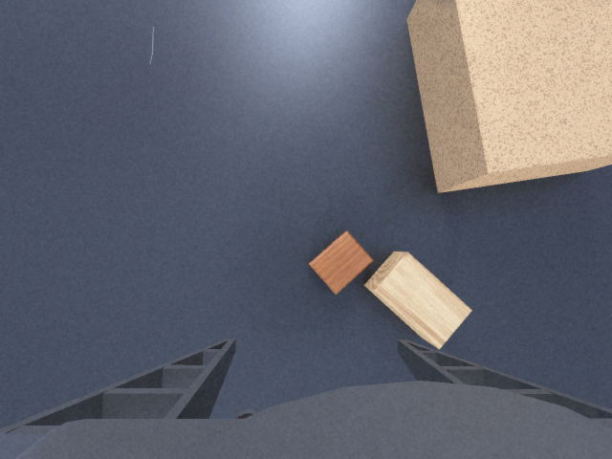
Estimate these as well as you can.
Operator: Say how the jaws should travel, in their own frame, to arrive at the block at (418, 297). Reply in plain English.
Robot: Travel 67 millimetres to the right, 4 millimetres up and 69 millimetres forward.
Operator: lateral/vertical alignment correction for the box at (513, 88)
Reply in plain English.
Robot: Roughly 111 millimetres to the right and 124 millimetres up.
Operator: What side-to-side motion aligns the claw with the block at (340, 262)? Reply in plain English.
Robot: From here, 22 millimetres to the right.
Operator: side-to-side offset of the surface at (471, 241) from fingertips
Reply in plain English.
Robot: Approximately 120 millimetres to the right.
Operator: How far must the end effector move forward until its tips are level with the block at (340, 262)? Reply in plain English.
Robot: Close to 87 millimetres.
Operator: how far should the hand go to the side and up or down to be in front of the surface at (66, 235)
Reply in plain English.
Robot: Just 166 millimetres to the left and 42 millimetres up.
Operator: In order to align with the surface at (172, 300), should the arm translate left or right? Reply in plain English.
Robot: Looks like left.
